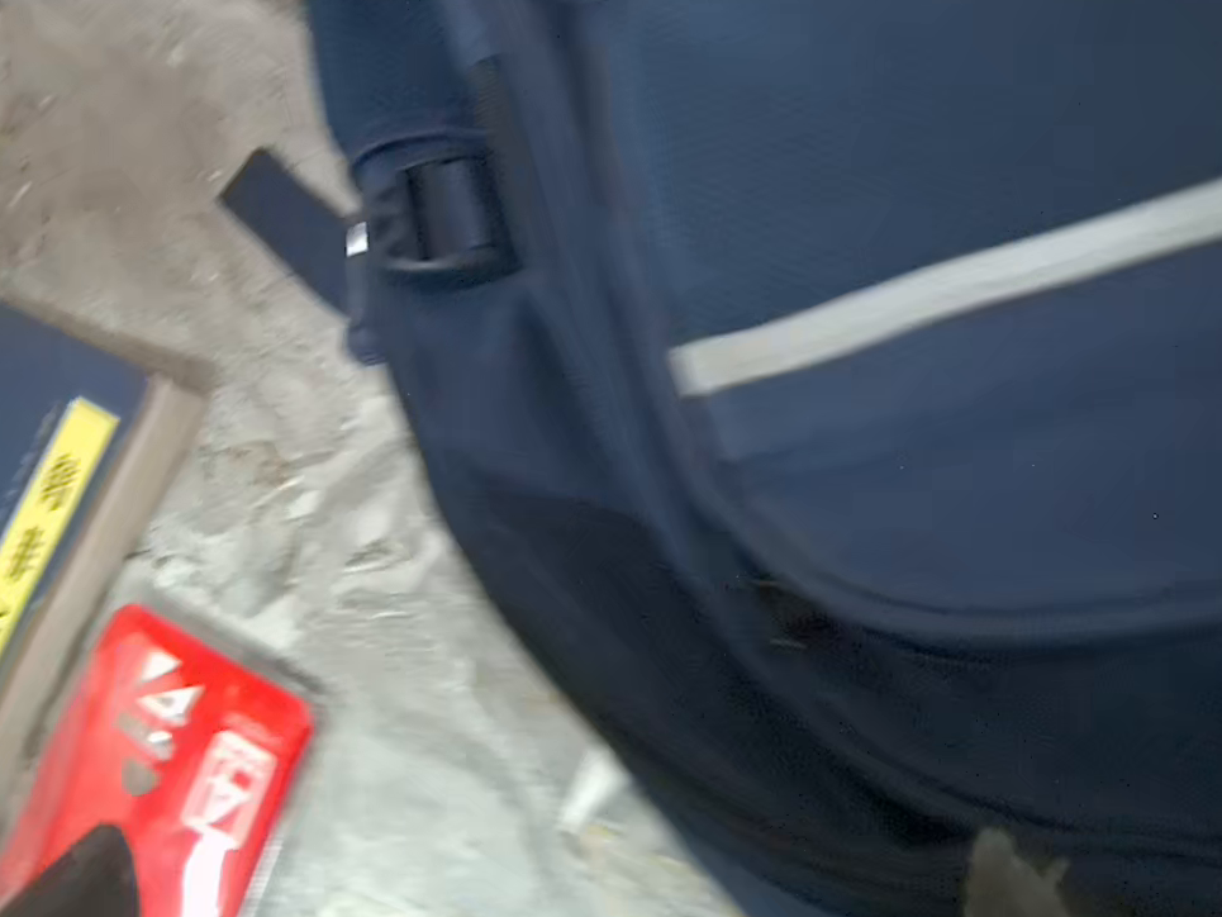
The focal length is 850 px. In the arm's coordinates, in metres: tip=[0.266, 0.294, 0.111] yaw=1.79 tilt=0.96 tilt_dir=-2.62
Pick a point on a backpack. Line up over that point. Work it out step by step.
Backpack: at (1077, 264)
Going straight down, the gripper lands at: (645, 849)
Offset right in the picture ≈ 0.076 m
Offset up in the picture ≈ 0.078 m
Picture right, in the arm's axes = (cos(yaw), sin(yaw)) = (cos(1.79), sin(1.79)) = (-0.217, 0.976)
Picture up, in the arm's axes = (-sin(yaw), cos(yaw)) = (-0.976, -0.217)
Move = offset right × picture right + offset up × picture up = 0.076 × (-0.217, 0.976) + 0.078 × (-0.976, -0.217) = (-0.093, 0.057) m
New position = tip + move = (0.266, 0.294) + (-0.093, 0.057) = (0.173, 0.351) m
Distance to move = √((-0.093)² + 0.057²) = 0.109 m
Lined up already (within 0.02 m)? 0.109 ≥ 0.02, so no
